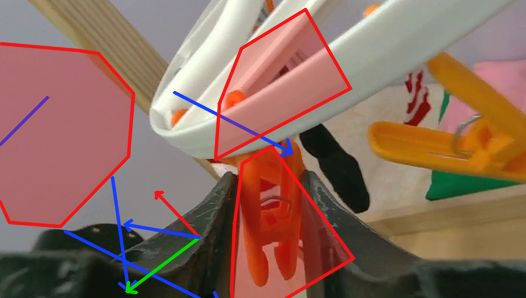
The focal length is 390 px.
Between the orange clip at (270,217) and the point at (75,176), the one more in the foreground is the orange clip at (270,217).
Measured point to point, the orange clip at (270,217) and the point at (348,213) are 5.1 cm apart.
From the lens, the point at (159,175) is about 80.3 cm away.
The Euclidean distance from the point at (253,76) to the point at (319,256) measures 9.3 cm.
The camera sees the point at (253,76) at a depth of 15.9 cm.
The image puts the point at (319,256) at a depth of 8.6 cm.
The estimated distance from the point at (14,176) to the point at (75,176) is 9.1 cm.
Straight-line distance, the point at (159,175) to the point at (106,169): 10.2 cm.
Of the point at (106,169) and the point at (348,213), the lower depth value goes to the point at (348,213).
